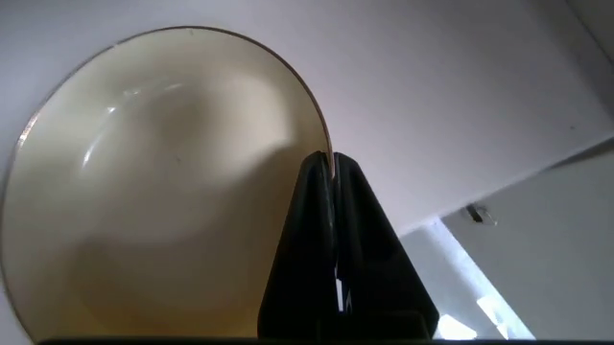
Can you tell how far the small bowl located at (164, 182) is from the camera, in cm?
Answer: 15.2
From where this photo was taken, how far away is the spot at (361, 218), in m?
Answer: 0.085
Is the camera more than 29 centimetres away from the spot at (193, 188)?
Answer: no
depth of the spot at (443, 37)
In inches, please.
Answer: 5.9
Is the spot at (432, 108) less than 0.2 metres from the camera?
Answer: yes
